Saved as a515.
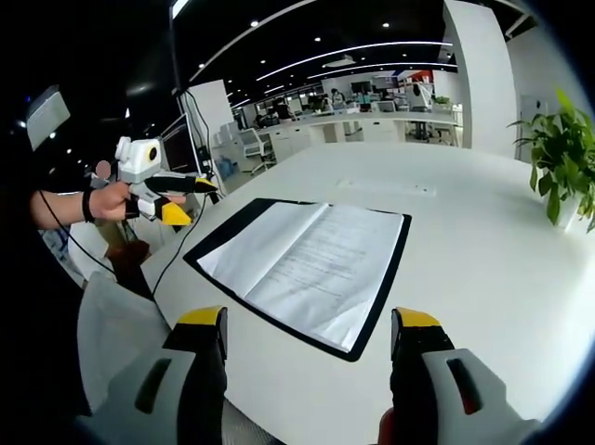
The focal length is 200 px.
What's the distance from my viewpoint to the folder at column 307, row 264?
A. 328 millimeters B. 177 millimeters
A. 328 millimeters

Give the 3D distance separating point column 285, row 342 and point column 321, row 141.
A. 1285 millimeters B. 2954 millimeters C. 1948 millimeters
B. 2954 millimeters

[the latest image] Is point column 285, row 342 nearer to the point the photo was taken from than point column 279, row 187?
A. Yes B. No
A. Yes

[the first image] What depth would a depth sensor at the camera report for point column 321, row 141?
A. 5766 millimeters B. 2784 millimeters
B. 2784 millimeters

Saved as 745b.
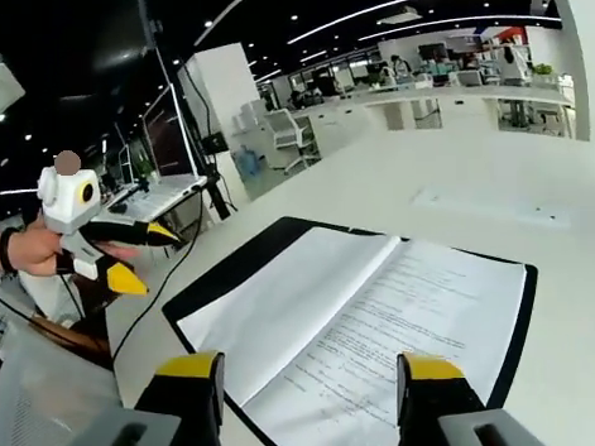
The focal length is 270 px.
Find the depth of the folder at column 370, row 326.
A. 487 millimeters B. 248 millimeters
B. 248 millimeters

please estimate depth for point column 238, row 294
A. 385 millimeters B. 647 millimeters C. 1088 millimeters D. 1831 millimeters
A. 385 millimeters

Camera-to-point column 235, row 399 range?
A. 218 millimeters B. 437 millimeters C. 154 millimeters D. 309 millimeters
A. 218 millimeters

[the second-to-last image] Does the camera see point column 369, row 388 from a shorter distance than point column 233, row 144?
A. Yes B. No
A. Yes

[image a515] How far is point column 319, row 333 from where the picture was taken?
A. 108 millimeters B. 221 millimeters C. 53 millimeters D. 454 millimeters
B. 221 millimeters

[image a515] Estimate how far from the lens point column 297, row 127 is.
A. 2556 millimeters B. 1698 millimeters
A. 2556 millimeters

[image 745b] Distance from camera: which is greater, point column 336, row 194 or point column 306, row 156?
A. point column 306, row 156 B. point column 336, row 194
A. point column 306, row 156

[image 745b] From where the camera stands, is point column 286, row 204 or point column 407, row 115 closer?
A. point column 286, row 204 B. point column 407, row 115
A. point column 286, row 204

